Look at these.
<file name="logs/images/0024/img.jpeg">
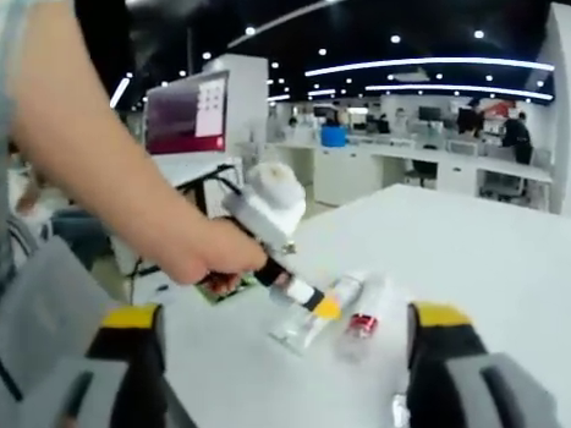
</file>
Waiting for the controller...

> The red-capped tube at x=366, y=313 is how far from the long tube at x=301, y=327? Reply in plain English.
Somewhere around 0.09 m.
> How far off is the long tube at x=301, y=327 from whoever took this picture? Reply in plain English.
That's 0.33 m.
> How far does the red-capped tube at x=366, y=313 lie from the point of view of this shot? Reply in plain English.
It's about 0.30 m away.
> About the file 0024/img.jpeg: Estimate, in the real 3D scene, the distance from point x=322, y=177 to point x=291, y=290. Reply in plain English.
Estimated: 2.96 m.
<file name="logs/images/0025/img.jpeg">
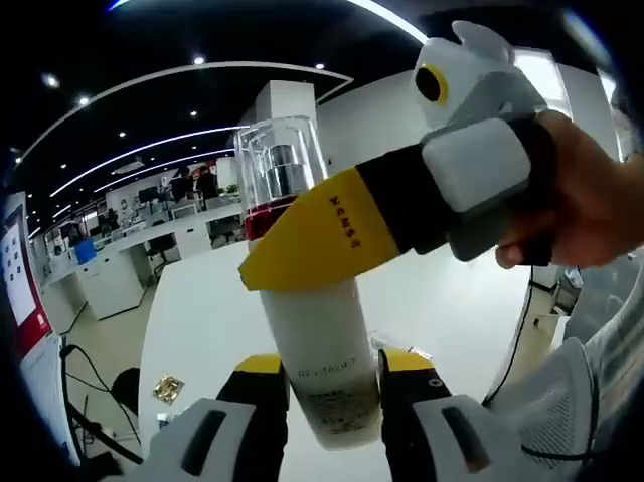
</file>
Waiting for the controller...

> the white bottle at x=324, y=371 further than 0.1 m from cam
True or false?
False
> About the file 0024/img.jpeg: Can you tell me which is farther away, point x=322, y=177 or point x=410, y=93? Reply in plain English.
The more distant is point x=410, y=93.
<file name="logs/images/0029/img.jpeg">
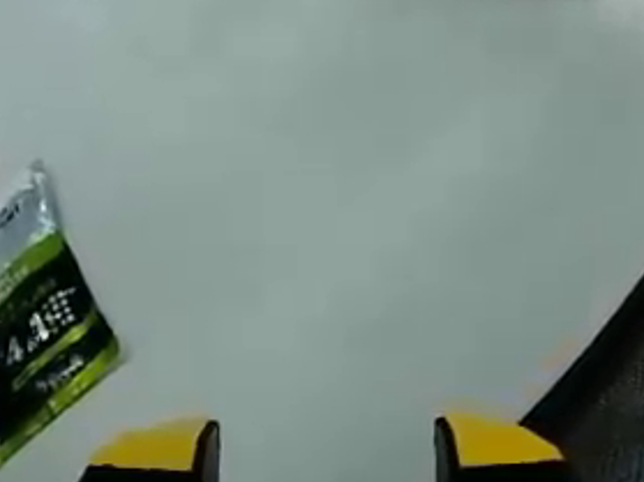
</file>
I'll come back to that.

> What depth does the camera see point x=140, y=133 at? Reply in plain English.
0.26 m.
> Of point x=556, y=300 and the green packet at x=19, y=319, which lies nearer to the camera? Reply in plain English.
Going with point x=556, y=300.
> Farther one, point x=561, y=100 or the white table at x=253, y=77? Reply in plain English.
I think the white table at x=253, y=77.
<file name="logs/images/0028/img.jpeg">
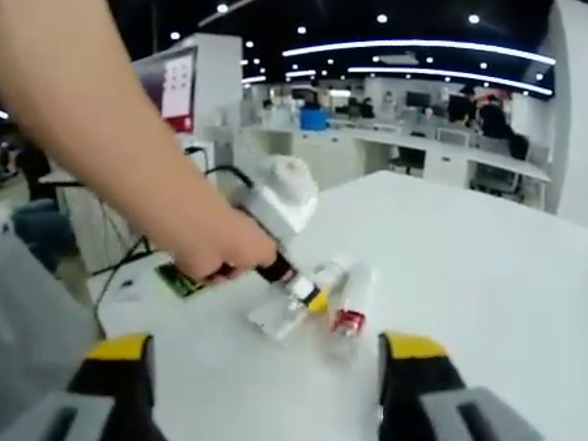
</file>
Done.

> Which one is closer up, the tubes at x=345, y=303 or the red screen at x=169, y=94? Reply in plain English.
That would be the tubes.
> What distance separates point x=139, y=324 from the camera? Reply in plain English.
The depth is 0.30 m.
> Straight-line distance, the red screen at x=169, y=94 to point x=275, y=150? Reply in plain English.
That's roughly 3.40 m.
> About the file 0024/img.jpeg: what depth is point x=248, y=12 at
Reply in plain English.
It's about 2.79 m away.
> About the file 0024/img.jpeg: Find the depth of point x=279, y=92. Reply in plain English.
Point x=279, y=92 sits about 5.21 m away.
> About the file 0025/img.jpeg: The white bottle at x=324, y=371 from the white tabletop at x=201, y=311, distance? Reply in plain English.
About 0.56 m.
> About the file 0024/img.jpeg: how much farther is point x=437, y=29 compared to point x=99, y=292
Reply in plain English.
About 2.37 m.
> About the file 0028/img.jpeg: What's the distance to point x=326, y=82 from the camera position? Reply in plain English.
I'd estimate 5.21 m.
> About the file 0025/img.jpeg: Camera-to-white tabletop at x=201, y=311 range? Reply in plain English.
It's roughly 0.49 m from the lens.
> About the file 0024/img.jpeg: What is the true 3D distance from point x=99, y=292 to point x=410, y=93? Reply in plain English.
Close to 6.28 m.
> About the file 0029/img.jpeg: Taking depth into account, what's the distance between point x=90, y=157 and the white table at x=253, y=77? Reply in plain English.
About 0.11 m, straight-line.
